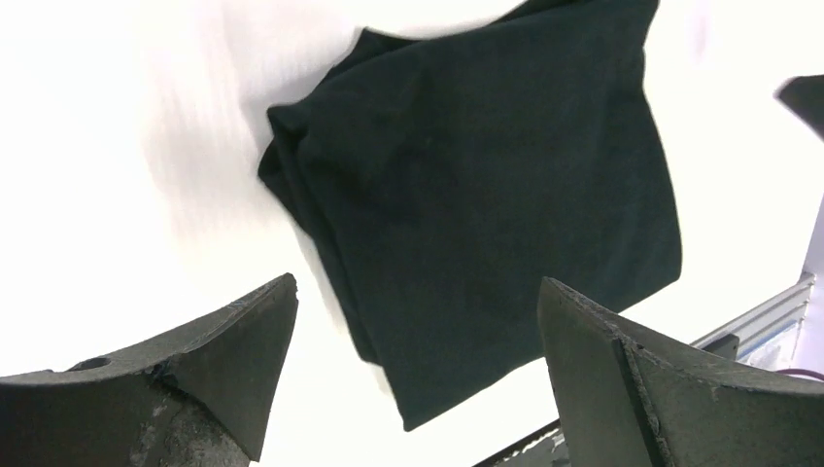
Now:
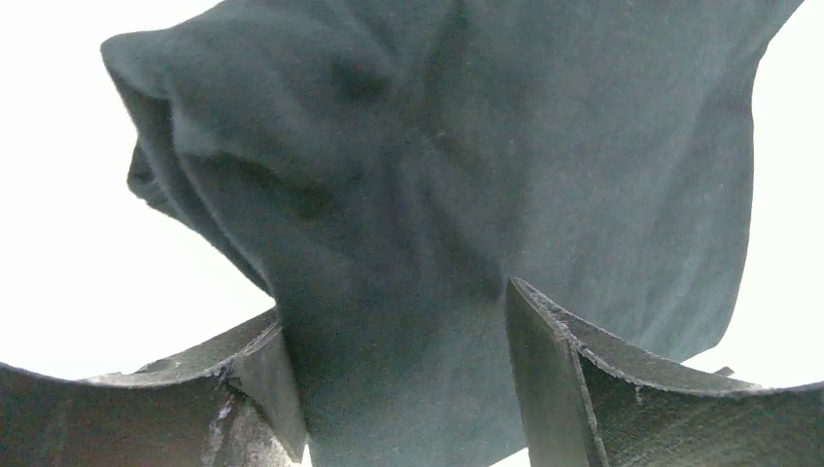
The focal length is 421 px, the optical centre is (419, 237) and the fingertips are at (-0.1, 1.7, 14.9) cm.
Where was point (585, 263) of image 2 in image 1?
[545, 214]
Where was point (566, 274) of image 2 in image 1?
[533, 223]
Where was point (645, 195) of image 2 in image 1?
[579, 163]
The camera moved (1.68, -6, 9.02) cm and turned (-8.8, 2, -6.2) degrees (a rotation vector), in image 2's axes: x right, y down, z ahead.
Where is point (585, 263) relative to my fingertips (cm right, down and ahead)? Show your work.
In image 1: (545, 214)
Lens distortion: small
Without the rotation = (545, 214) rotated by (8.8, -2, 6.2) degrees = (537, 162)
Disparity in y = 162 - 263 = -101 px
Pixels from centre = 162 - 237 = -75 px
Depth = (focal length × move down - pixels from centre × move ahead) / disparity = (421 × (-6) - (-75) × 9.02) / (-101) = (-2526 - (-676.5)) / (-101) = -1849.5 / (-101) = 18.3 cm
Right of the camera = (x - centre x) × depth / focal length = (585 - 419) × 18.3 / 421 = 7.2 cm
Down from the camera = (y - centre y) × depth / focal length = (263 - 237) × 18.3 / 421 = 1.1 cm
From the fingertips = (right, down, depth) - fingertips = (7.2, 1.1, 18.3) - (-0.1, 1.7, 14.9) = (7.3, -0.6, 3.4) cm
If I closed now, would that point be between the fingertips? no
